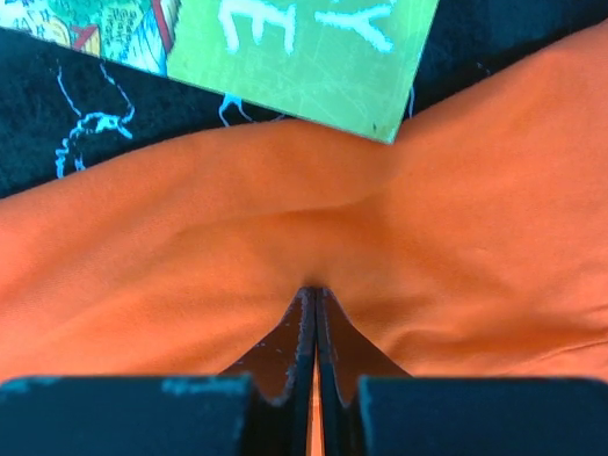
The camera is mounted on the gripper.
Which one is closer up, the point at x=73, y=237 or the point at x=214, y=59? the point at x=214, y=59
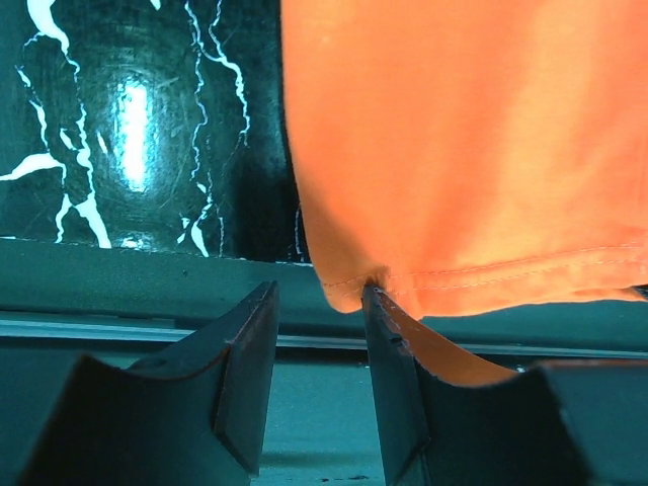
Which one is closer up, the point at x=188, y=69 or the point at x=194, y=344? the point at x=194, y=344
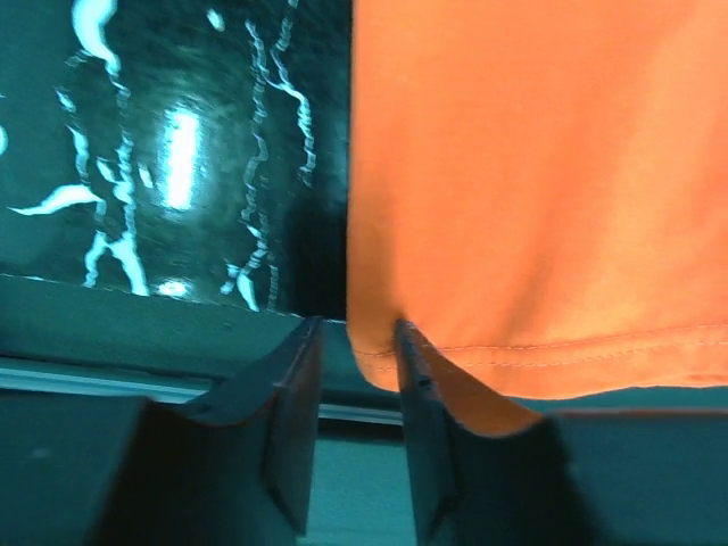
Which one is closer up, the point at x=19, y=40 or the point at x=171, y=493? the point at x=171, y=493
